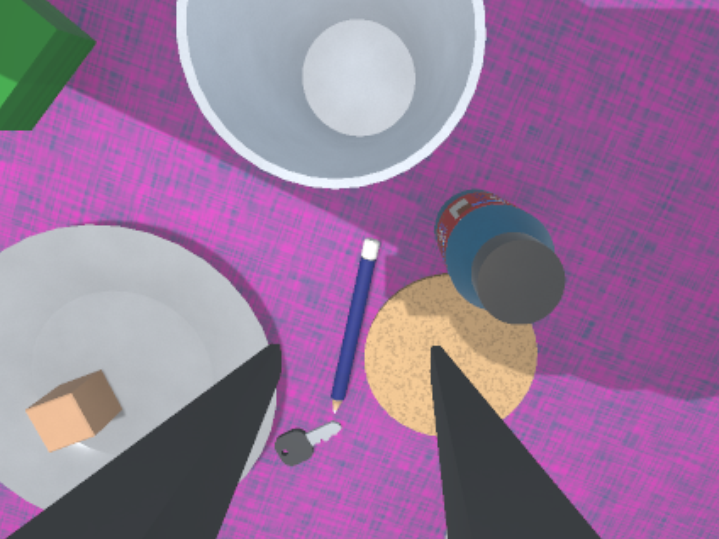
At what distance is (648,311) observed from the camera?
0.250 meters

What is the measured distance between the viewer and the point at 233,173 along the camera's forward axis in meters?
0.247

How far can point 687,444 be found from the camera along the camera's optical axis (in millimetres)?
271

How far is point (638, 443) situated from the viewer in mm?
273

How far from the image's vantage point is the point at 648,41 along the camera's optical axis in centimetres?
21.1

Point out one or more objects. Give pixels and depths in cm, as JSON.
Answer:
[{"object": "coaster", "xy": [465, 338], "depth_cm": 25.9}, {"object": "plate", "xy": [82, 329], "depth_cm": 27.4}, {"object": "key", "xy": [302, 443], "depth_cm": 28.5}, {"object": "block", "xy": [4, 55], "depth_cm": 21.3}, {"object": "pen", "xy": [355, 321], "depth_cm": 25.6}, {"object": "cube", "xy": [73, 411], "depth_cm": 25.8}]

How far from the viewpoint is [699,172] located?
22.6 cm

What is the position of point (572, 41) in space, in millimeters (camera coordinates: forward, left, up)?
(214, -108, 116)

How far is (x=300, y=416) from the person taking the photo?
0.284 meters

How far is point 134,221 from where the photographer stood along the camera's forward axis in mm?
259
